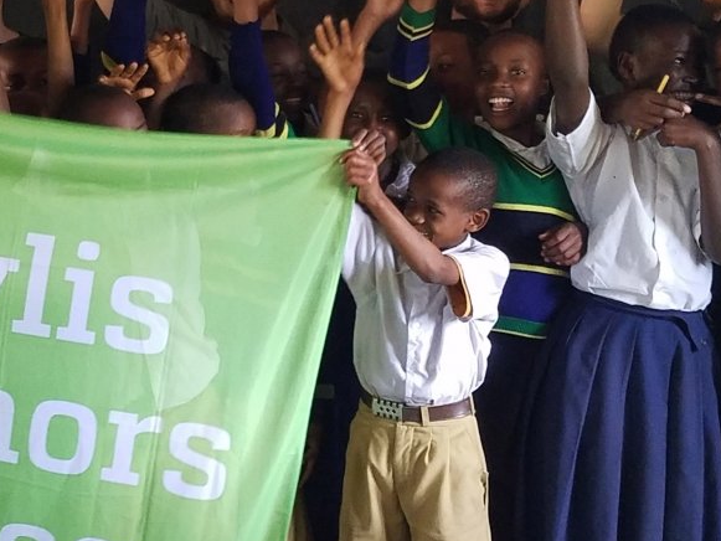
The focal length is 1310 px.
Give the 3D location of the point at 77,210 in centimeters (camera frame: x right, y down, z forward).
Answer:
(-53, -11, 245)

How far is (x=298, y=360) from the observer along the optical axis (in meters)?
2.59

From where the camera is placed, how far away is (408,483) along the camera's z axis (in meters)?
2.75

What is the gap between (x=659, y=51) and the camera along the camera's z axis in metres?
3.00

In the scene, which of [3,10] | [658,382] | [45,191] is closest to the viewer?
[45,191]

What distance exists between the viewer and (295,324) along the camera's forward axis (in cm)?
258

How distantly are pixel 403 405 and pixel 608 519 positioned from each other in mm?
527

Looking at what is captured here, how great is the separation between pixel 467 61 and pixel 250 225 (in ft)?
3.10

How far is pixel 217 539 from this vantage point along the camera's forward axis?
8.32 feet

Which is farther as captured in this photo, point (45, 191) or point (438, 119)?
point (438, 119)

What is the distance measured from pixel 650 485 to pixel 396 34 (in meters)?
1.13

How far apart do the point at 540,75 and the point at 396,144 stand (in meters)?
0.34

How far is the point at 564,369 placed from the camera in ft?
9.69

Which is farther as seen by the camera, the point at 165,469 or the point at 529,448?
the point at 529,448

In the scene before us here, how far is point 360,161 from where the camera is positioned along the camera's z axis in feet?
8.43

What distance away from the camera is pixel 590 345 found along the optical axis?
116 inches

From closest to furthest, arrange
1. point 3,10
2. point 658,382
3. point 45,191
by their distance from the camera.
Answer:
1. point 45,191
2. point 658,382
3. point 3,10

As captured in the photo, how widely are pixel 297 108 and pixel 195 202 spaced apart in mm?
719

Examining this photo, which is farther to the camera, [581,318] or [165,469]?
[581,318]

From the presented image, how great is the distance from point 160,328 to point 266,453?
0.32m

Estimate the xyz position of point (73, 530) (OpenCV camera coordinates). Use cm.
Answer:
(-55, 50, 248)

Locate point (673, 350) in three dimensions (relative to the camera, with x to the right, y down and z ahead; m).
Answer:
(0.66, 0.17, 2.99)

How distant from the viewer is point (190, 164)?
2.50 m
